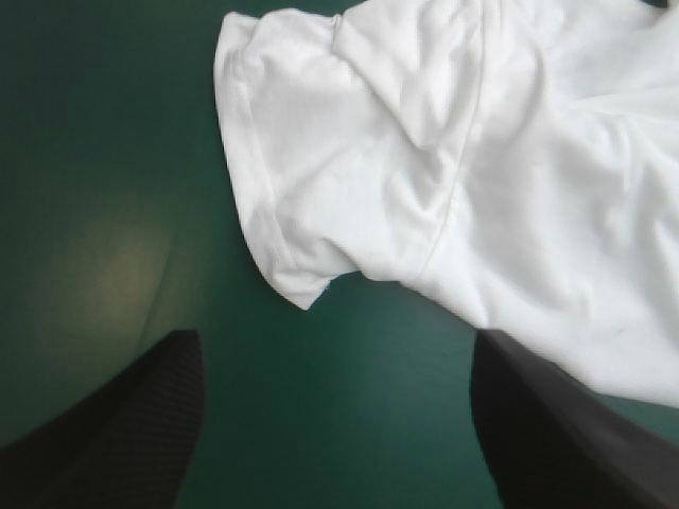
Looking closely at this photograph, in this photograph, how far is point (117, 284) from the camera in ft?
0.99

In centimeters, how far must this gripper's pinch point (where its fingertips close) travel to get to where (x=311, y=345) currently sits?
18.3

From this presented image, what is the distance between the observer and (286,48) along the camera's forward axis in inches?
11.86

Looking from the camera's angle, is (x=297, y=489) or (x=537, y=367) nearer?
(x=537, y=367)

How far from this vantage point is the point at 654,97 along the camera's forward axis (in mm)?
295

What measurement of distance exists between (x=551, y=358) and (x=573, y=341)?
0.01 m

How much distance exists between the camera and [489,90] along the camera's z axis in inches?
11.76

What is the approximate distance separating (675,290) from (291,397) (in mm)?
217

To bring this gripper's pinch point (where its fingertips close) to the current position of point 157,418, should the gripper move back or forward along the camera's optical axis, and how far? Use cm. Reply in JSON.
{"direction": "back", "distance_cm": 2.6}

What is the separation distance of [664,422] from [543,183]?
0.493 ft

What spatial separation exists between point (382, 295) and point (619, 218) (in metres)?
0.13

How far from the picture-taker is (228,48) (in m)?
0.30

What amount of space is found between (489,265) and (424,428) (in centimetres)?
9.9

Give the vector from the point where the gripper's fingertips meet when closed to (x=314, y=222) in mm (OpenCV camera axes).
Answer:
(-13, -35, 171)

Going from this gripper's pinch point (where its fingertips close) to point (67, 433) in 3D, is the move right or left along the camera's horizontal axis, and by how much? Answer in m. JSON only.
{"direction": "left", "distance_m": 0.040}

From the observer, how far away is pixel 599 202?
283mm

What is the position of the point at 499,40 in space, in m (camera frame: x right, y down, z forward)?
(0.093, -0.107, 0.300)

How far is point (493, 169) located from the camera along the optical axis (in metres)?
0.29

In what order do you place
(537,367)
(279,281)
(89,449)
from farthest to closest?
1. (279,281)
2. (537,367)
3. (89,449)

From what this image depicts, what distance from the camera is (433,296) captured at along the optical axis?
29.5cm

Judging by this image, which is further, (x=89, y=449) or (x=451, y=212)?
(x=451, y=212)

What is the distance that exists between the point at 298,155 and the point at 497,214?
11.6cm

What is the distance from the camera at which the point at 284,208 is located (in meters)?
0.29

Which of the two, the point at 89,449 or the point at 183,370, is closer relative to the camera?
the point at 89,449

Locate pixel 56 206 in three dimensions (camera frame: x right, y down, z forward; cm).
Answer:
(-16.0, -1.3, 30.4)

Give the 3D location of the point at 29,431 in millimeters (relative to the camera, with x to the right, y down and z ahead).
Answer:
(-174, 115, 301)

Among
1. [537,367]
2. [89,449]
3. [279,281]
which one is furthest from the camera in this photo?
[279,281]
